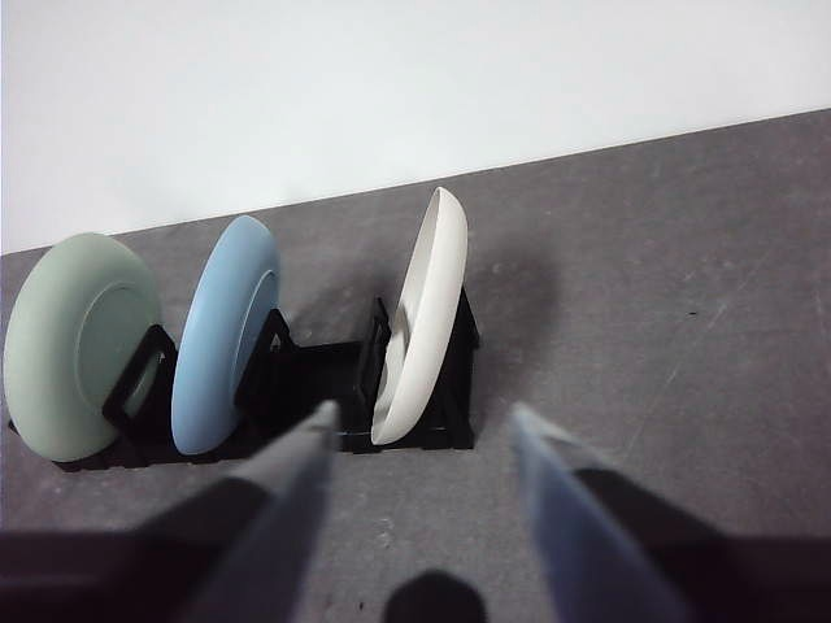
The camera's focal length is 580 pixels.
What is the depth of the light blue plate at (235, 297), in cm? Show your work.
True size ≈ 18.3 cm
Edges: (185, 454), (259, 224)
Size in pixels = √((259 − 185)² + (454 − 224)²) = 242 px
Depth = focal length × true size ÷ size in pixels = 580 × 18.3 ÷ 242 = 43.9 cm
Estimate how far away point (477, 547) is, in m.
0.408
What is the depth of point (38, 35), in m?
0.701
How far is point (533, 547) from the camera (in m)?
0.397
